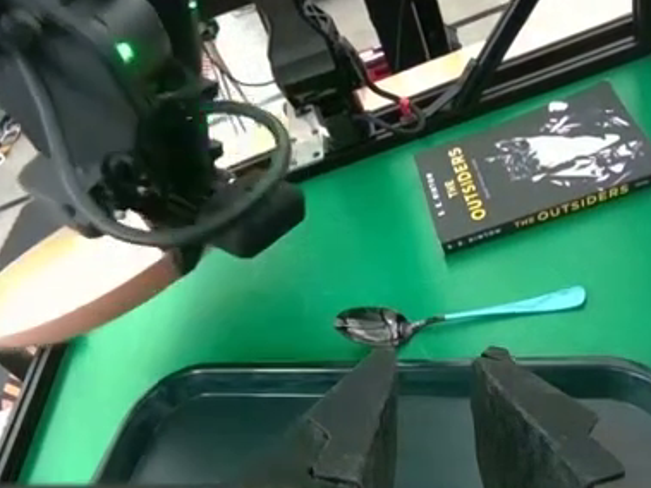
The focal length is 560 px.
- How far is pixel (567,246) to pixel (81,73) (mm)?
- 406mm.
- Camera distance of pixel (356,67) (mm)?
- 652mm.
- Which is at a greater distance from the camera, pixel (533,28) or pixel (81,73)?
- Pixel (533,28).
- For pixel (167,351) and pixel (449,128), whose distance to the camera is larger?
- Pixel (449,128).
